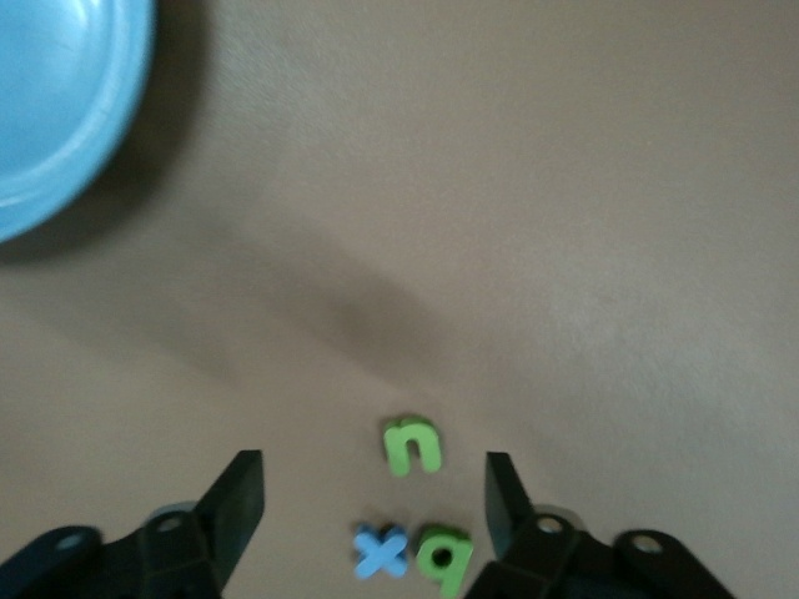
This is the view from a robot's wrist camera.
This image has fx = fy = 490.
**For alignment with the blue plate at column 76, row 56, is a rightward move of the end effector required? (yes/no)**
No

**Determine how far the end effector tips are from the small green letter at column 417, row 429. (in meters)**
About 0.054 meters straight-line.

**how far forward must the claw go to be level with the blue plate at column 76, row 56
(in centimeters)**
That'd be 3.5 centimeters.

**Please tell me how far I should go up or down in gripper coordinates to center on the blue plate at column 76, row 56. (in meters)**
Move the gripper 0.156 meters up.

